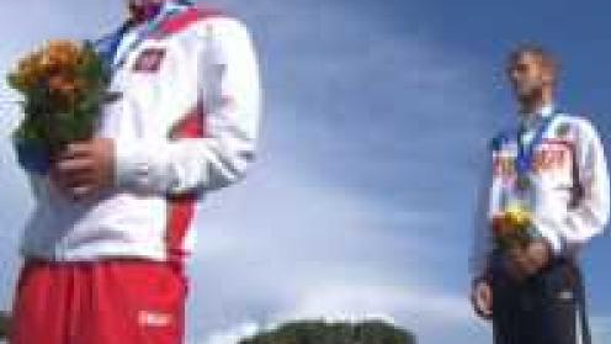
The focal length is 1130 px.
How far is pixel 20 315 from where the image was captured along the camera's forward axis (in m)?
3.00

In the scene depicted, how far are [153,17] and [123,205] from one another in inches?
24.7

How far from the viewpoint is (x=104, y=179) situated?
283 cm

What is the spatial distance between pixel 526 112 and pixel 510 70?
20 cm

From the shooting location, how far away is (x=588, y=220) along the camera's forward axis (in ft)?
15.0

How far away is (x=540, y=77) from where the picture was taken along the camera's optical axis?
4.96m

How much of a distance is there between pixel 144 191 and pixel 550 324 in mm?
2134

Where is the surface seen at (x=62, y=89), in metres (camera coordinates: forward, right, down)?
(2.89, -0.60, -0.20)

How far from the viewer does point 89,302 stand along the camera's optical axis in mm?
2814

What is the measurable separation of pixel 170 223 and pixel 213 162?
193 mm

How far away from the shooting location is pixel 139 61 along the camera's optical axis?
311 cm

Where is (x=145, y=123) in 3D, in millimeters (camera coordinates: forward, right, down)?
(3028, -417, -126)

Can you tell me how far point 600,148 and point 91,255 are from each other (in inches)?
101

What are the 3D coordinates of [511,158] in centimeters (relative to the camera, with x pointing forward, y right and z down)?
(488, 90, -6)

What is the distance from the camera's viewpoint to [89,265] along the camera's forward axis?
2.86 m

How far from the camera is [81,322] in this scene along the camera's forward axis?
9.21ft

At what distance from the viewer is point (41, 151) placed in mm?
2936

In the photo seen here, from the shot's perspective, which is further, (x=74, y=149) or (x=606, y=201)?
(x=606, y=201)

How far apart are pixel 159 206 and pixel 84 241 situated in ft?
0.67

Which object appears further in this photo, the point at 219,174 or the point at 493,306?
the point at 493,306

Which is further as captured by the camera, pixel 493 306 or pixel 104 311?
pixel 493 306
